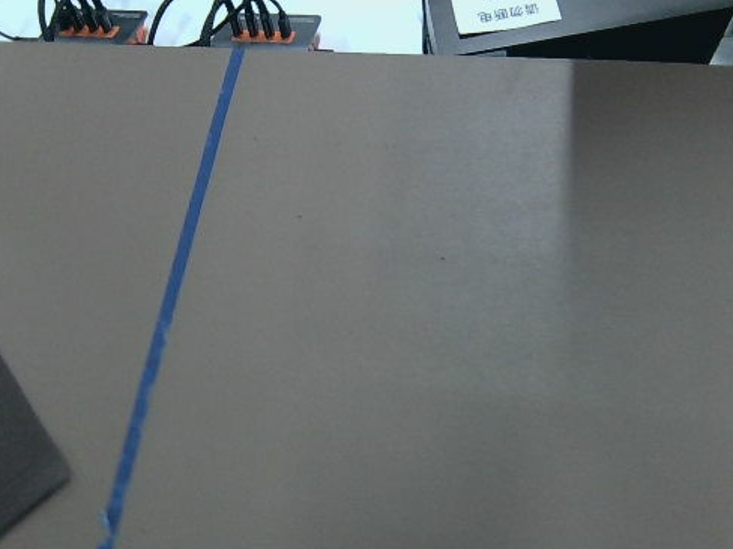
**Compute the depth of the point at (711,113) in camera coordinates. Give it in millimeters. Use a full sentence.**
The range from the camera to the point at (711,113) is 459 millimeters.

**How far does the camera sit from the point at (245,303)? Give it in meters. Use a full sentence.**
In this image, the depth of the point at (245,303) is roughly 0.446 meters.

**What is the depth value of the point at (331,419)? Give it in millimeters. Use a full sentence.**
From the viewpoint of this photo, the point at (331,419) is 411 millimeters away.

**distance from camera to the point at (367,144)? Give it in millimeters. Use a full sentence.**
The distance from the camera to the point at (367,144) is 482 millimeters.

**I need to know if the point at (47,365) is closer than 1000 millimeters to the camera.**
yes

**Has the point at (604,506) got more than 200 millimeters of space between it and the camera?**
yes

